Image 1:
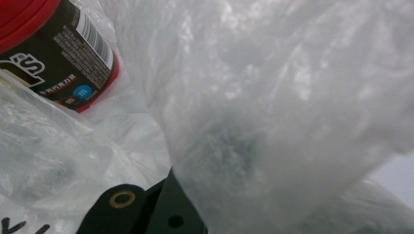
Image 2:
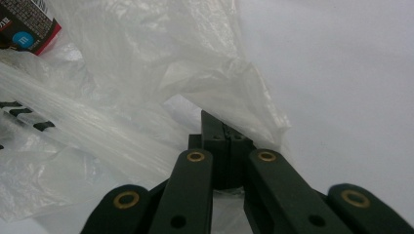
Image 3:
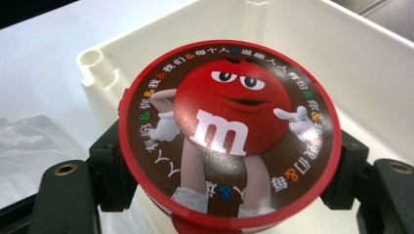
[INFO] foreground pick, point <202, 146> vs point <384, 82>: point <202, 146>
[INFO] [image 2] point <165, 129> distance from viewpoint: 5 in
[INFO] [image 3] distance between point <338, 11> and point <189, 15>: 5 in
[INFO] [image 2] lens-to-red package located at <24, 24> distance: 5 in
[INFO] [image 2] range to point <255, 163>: 3 in
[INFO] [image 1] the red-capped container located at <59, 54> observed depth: 4 in
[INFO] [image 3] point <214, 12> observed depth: 8 in
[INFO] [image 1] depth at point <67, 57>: 4 in
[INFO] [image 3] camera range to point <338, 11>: 7 in
